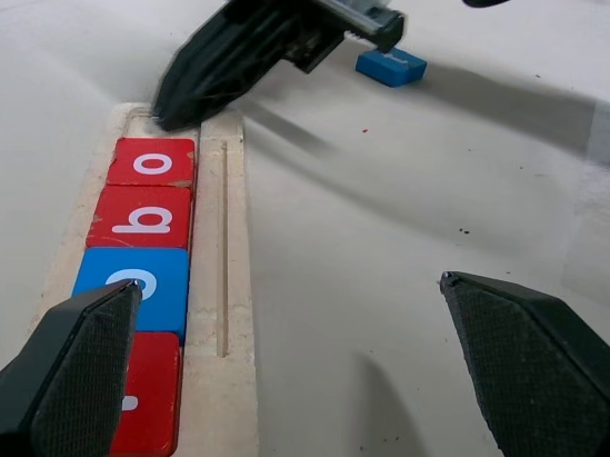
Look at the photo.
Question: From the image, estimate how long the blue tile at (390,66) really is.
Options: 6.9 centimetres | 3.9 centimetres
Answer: 3.9 centimetres

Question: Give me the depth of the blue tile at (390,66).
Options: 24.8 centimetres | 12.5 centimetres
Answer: 24.8 centimetres

